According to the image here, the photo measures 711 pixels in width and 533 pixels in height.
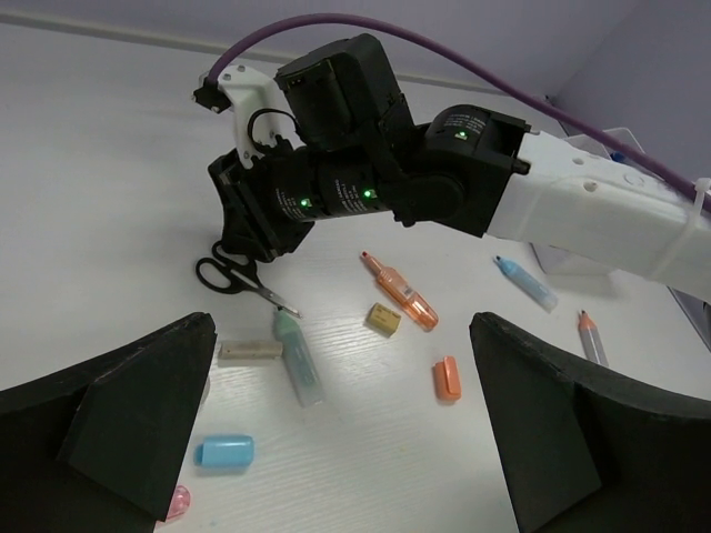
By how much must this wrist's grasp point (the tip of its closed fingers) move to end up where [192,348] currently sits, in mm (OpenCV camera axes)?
(-45, 7, -17)

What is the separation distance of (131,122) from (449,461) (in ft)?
1.623

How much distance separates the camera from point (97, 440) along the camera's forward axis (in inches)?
3.35

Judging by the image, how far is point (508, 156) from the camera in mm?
279

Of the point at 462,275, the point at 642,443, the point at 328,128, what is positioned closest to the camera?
the point at 642,443

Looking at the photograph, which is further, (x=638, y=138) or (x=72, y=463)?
(x=638, y=138)

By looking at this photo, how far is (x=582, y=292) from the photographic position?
0.630m

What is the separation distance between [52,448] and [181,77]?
0.574 m

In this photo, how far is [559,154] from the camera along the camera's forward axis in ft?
0.887

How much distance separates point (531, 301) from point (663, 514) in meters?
0.551

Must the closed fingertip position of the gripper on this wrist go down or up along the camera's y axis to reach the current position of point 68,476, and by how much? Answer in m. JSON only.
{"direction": "down", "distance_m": 0.020}

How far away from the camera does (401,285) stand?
1.618ft

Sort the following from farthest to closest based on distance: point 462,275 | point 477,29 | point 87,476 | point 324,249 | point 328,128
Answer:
point 477,29 > point 462,275 > point 324,249 > point 328,128 > point 87,476

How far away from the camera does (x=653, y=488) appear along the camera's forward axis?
61 mm

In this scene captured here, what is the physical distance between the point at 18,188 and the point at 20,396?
0.420 metres

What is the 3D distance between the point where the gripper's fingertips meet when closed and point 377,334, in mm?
319

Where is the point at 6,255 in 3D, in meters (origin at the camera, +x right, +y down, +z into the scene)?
(-0.298, -0.014, 0.364)

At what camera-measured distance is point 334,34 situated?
0.669 m

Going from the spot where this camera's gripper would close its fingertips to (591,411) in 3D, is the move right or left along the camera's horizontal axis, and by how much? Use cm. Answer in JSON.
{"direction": "right", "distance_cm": 4.6}

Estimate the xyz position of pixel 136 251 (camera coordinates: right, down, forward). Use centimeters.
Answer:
(-21.0, -2.0, 40.9)

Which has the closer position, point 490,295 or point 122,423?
point 122,423

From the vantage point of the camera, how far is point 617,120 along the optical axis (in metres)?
0.836

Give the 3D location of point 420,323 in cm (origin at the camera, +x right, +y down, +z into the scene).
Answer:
(7.0, 5.7, 49.1)

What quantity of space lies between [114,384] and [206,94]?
28.4cm

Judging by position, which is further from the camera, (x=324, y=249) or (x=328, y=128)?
(x=324, y=249)

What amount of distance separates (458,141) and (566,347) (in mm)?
403

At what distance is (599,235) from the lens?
26.7 cm
